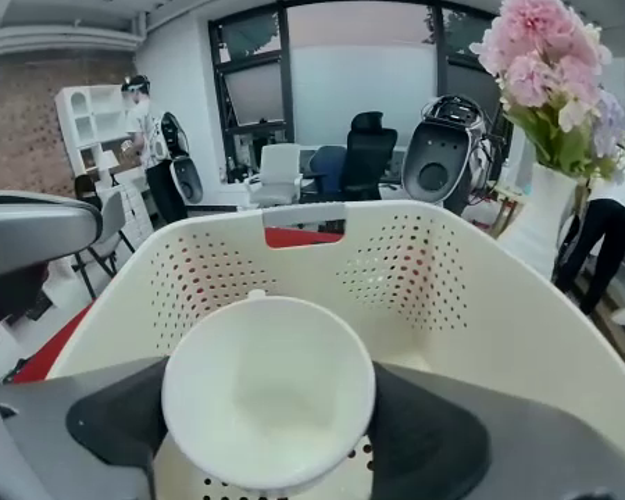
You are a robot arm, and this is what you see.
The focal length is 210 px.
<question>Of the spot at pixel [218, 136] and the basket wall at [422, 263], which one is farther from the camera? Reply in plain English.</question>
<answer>the spot at pixel [218, 136]</answer>
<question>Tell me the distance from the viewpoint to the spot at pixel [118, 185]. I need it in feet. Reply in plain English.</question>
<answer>Approximately 5.0 ft.</answer>
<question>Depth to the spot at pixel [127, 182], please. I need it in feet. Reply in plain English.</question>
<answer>It's 5.3 ft away.</answer>
